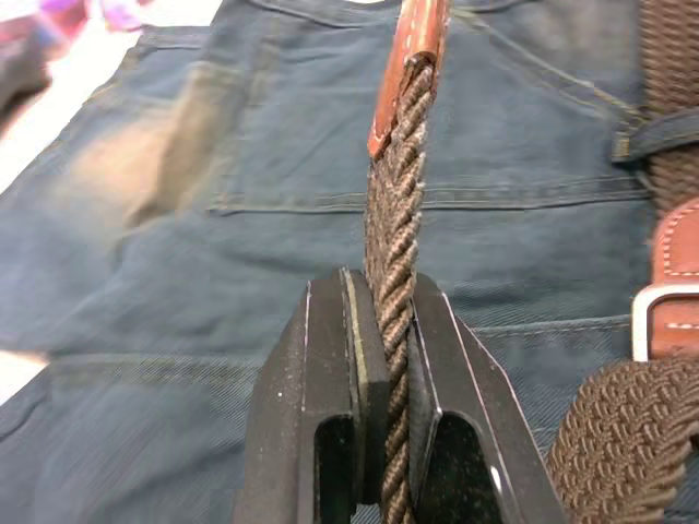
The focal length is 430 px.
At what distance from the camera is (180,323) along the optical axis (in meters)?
0.228

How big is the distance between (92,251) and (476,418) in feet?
1.036

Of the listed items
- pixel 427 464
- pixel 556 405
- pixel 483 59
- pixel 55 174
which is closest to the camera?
pixel 427 464

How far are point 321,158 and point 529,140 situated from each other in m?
0.121

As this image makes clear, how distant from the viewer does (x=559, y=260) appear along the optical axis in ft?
0.570

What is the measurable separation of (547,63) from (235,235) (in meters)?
0.206

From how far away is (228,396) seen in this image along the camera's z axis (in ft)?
0.624

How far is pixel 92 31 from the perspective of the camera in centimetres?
46.9

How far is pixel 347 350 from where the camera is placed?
0.064 m

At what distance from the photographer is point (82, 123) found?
39.4 cm

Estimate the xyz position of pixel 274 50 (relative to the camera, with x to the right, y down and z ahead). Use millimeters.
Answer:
(-61, -171, 349)

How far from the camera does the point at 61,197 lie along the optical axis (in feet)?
1.130

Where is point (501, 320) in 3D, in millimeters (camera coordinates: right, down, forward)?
(60, 24, 170)

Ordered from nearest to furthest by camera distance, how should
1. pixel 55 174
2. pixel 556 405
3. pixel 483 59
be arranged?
pixel 556 405 → pixel 483 59 → pixel 55 174

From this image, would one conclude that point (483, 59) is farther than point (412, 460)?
Yes

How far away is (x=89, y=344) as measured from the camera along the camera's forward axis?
9.79 inches

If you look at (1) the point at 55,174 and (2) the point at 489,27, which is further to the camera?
(1) the point at 55,174

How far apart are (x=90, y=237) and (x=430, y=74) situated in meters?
0.308

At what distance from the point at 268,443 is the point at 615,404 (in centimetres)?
10.3

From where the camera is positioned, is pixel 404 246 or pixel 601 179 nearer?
pixel 404 246

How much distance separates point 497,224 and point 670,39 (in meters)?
0.122

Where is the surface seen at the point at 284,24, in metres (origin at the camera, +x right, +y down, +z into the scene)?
(-0.054, -0.196, 0.355)

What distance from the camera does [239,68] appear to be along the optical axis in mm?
353
